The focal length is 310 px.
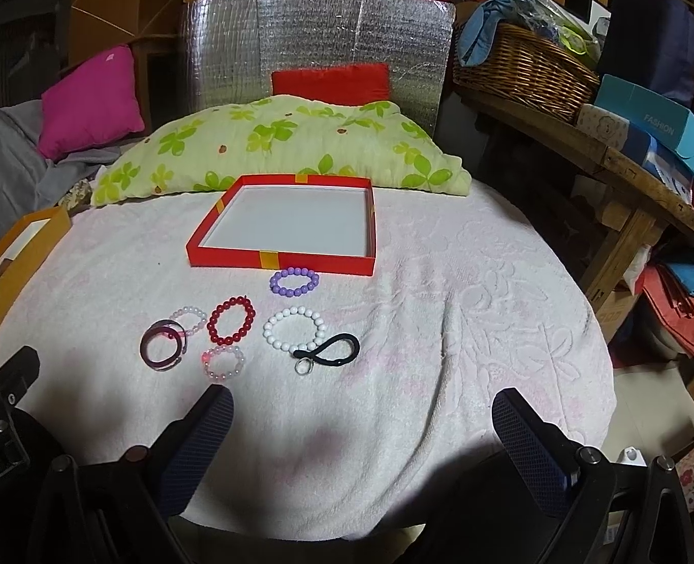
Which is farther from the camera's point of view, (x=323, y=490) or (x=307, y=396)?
(x=307, y=396)

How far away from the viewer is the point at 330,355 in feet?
1.05

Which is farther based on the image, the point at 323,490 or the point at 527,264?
the point at 527,264

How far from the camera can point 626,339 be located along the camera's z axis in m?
0.90

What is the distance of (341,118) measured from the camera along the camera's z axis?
71.2cm

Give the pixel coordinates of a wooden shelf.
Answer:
[635, 167]

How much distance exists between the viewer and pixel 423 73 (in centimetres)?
93.2

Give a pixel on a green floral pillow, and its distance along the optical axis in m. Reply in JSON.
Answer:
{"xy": [275, 141], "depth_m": 0.601}

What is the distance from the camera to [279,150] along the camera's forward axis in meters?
0.60

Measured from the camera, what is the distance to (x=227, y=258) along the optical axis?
0.41 m

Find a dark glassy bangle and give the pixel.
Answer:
(164, 345)

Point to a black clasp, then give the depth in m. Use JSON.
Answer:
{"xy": [327, 351], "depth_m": 0.323}

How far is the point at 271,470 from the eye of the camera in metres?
0.24

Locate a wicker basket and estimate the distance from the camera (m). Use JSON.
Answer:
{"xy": [523, 70], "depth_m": 0.563}

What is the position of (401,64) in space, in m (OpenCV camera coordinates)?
(0.186, -0.790, 0.921)

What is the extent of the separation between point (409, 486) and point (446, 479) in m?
0.04

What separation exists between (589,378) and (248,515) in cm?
44.8

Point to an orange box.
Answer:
(4, 263)

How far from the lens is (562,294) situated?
0.44 m

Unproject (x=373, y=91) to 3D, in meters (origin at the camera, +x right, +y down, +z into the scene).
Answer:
(0.084, -0.668, 0.948)

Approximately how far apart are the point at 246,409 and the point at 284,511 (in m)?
0.10

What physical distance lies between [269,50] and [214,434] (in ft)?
4.04

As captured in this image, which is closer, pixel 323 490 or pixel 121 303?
pixel 323 490
